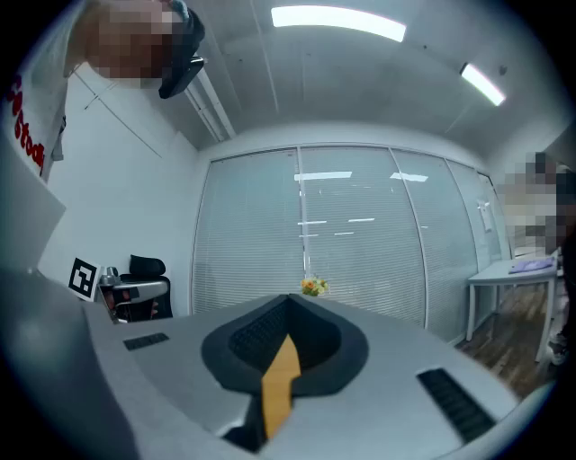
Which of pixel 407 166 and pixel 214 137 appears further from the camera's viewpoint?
pixel 214 137

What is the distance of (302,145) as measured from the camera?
1.30 meters

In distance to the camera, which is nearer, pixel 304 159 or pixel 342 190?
pixel 342 190

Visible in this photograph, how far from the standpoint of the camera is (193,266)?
111.1 centimetres

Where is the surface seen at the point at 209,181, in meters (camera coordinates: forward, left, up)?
(1.353, 0.898, 0.527)

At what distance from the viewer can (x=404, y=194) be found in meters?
1.04

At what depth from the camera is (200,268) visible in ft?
3.60

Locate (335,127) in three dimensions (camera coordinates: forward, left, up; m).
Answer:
(1.346, -0.545, 1.209)

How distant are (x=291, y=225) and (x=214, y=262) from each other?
0.75m

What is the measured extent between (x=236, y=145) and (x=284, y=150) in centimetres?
63.3

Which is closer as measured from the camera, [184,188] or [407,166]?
[407,166]

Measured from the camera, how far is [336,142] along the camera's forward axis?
1257 millimetres

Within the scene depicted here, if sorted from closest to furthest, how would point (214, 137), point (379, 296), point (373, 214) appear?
point (379, 296)
point (373, 214)
point (214, 137)

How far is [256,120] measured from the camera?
1.53 metres

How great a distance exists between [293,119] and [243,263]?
1.79m

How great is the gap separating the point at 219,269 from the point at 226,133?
165.4cm

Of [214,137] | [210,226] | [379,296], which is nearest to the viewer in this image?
[379,296]

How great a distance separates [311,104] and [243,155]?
49.74 inches

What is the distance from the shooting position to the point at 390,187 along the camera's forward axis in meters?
1.08

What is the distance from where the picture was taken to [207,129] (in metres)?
1.64

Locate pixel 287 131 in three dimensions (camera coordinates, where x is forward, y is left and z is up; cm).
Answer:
(139.8, 2.0, 114.5)

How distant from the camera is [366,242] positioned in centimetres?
98.8

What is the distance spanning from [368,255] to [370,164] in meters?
0.89
